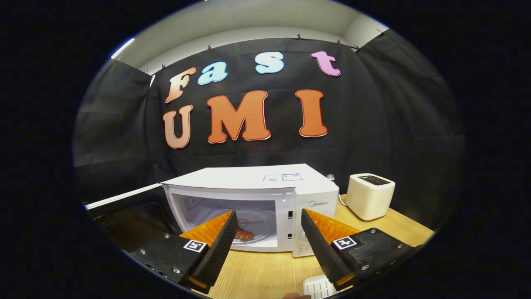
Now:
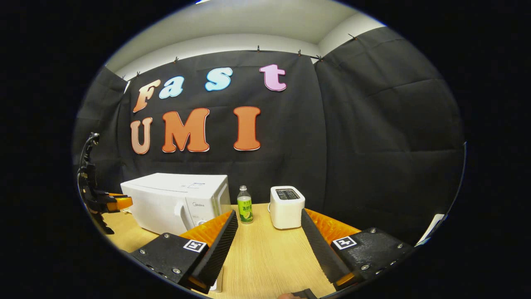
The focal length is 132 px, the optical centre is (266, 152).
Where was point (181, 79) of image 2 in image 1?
[222, 64]
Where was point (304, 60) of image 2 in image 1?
[346, 49]
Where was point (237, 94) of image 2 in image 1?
[295, 77]
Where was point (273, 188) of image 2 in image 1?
[353, 176]
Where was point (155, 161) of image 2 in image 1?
[197, 155]
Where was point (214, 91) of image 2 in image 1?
[268, 73]
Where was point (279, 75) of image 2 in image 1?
[331, 61]
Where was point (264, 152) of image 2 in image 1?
[331, 138]
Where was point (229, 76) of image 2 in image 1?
[280, 60]
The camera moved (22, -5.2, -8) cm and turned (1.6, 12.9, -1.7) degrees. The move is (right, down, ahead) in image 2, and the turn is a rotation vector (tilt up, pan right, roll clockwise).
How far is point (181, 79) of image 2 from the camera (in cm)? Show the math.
Same point in image 1: (222, 64)
Lens distortion: too large to triangulate
Depth ≈ 70.3 cm
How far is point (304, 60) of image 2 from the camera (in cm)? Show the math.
Same point in image 1: (346, 49)
Lens distortion: too large to triangulate
Depth ≈ 89.2 cm
